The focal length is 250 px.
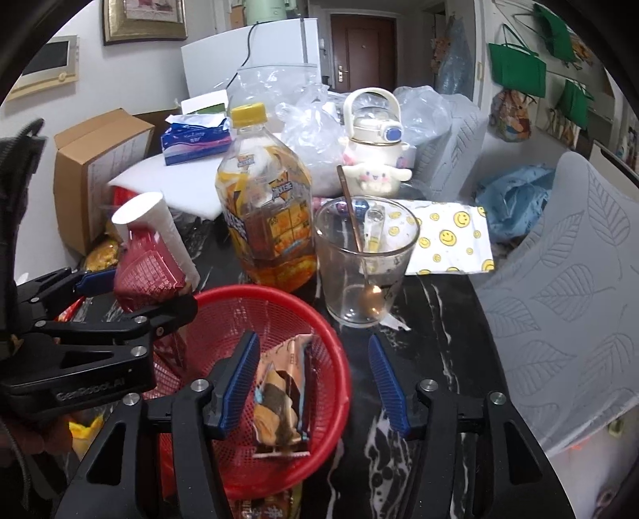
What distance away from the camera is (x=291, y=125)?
13.02 inches

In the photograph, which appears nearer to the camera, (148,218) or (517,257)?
(148,218)

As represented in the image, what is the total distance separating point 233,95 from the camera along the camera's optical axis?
0.438 metres

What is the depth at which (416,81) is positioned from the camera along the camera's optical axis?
2.120 metres

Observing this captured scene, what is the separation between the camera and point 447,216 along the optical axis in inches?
10.81

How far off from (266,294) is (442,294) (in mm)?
204

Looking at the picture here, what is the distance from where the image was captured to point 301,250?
245mm

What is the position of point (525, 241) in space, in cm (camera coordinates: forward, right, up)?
(35.2, 41.9, 6.2)

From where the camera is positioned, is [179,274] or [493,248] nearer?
[179,274]

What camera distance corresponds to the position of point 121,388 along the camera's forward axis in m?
0.071

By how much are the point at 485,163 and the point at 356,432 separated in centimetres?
192.5

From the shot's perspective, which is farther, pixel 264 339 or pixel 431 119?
pixel 431 119

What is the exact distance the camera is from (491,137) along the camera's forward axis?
3.960 feet

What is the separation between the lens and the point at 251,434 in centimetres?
17.3

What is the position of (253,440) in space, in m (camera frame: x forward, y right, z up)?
(0.170, -0.052, -0.143)

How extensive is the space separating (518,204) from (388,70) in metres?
2.904

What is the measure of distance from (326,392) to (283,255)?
0.131 meters

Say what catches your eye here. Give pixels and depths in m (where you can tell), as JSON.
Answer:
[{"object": "grey cushion", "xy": [558, 280]}, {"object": "red snack bag", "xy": [147, 272], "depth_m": 0.121}, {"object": "peach-coloured snack pack", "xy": [279, 399], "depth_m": 0.161}, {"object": "red mesh basket", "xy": [279, 296]}, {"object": "spoon", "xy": [372, 301], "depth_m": 0.208}]
